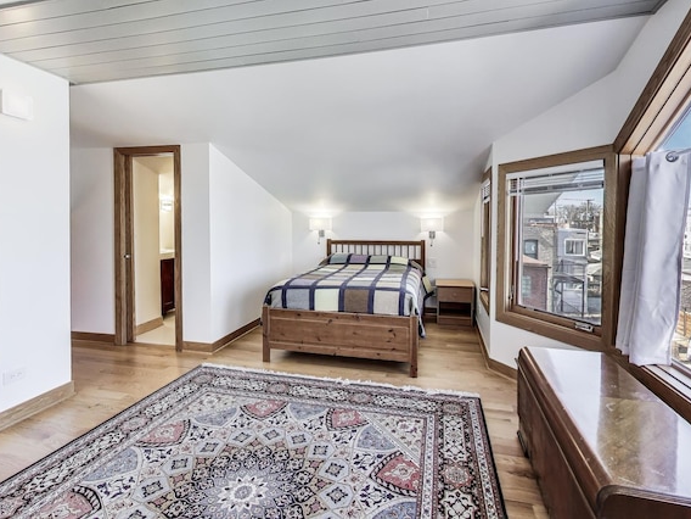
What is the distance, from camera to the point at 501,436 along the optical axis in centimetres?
212

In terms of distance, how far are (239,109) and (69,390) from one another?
8.23 feet

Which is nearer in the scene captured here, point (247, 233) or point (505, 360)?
point (505, 360)

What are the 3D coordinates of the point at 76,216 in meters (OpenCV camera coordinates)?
(-2.99, -0.48, 4.06)

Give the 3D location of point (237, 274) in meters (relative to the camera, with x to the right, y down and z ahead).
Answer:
(-1.22, 0.17, 4.13)

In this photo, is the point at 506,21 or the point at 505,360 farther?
the point at 505,360

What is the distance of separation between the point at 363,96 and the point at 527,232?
1.70 m

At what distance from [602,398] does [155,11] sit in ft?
9.11

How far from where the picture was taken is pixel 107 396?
272 cm

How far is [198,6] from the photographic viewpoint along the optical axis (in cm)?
182

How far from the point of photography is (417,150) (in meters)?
3.36

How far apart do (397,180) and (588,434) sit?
3.30 m

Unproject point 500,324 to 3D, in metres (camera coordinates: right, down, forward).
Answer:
(1.34, 0.56, 3.08)

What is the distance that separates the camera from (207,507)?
5.21ft

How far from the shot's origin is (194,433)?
2.18 metres

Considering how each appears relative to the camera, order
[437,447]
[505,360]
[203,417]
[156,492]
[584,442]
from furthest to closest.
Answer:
[505,360], [203,417], [437,447], [156,492], [584,442]

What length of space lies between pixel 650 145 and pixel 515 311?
4.90 ft

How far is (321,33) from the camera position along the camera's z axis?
203 centimetres

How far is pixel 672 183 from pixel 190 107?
3.28 m

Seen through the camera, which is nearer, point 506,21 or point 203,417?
point 506,21

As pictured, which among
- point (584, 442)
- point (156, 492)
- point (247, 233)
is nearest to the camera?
point (584, 442)

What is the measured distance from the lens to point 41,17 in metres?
1.94

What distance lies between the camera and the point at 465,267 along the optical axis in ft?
16.6
